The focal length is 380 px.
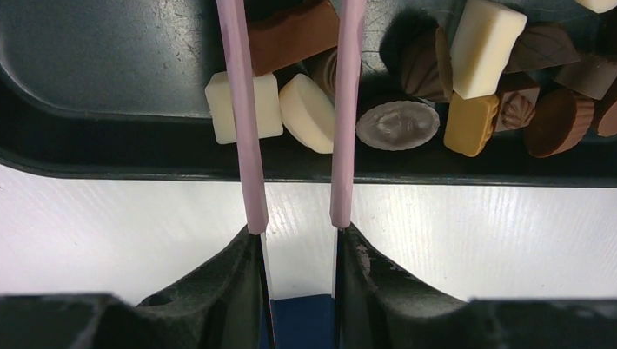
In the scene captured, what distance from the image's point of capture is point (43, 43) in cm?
13.5

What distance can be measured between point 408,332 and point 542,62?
0.142 m

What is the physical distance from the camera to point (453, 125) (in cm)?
17.4

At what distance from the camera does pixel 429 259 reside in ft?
0.860

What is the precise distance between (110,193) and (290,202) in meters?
0.090

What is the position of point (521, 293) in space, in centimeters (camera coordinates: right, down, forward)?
(18.1, 10.1, 31.8)

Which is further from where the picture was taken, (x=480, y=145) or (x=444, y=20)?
(x=480, y=145)

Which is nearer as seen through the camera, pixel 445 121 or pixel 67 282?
pixel 445 121

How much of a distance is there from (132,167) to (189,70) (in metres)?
0.045

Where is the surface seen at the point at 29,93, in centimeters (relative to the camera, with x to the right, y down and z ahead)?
(-11.0, -3.2, 14.5)

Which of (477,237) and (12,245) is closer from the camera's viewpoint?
(12,245)

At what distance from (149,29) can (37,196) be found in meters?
0.102

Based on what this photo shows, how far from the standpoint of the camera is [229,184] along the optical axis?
190 millimetres

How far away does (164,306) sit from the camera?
0.208 feet

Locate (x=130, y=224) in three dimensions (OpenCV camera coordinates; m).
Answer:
(-0.094, 0.026, 0.197)

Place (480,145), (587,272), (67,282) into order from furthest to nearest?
(587,272) → (67,282) → (480,145)

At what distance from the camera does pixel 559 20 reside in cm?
16.0

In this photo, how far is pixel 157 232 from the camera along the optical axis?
204 millimetres

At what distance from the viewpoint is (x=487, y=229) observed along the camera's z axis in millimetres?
251

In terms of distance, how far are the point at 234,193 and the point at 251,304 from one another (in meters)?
0.115

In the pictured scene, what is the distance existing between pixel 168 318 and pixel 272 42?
0.354 feet

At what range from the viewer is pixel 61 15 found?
5.11 inches

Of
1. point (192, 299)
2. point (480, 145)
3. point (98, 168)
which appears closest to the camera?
point (192, 299)
